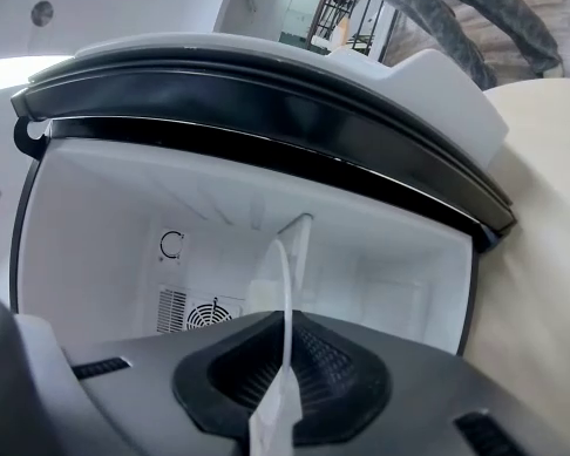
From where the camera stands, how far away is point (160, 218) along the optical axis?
271mm

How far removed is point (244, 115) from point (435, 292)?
0.25 metres

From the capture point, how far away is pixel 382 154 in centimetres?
8.3

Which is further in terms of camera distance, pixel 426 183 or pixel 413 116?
pixel 426 183

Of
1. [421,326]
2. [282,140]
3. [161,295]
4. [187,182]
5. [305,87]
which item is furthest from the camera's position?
[161,295]

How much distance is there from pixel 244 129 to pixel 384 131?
71mm

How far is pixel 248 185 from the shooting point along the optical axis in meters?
0.11

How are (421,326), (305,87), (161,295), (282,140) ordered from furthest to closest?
(161,295)
(421,326)
(282,140)
(305,87)

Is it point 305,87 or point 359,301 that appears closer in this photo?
point 305,87

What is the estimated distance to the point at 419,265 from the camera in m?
0.19

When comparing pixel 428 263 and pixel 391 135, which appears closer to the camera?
pixel 391 135

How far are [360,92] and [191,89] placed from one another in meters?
0.08

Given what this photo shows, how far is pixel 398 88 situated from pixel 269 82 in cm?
7.8

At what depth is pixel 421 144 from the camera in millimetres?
76

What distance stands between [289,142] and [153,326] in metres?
0.36

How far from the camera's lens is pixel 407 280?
0.671 feet

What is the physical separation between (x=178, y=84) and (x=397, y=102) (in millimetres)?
118

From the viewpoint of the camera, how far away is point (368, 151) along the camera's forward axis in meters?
0.08

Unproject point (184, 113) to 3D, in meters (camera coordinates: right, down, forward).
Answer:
(-0.051, -0.058, 0.074)

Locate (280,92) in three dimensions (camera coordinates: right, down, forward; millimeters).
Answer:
(-2, -59, 65)

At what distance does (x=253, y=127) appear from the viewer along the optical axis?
3.18 inches

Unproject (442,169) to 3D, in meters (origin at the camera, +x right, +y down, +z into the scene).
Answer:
(0.096, -0.036, 0.083)

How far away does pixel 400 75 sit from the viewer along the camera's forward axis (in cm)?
7.3
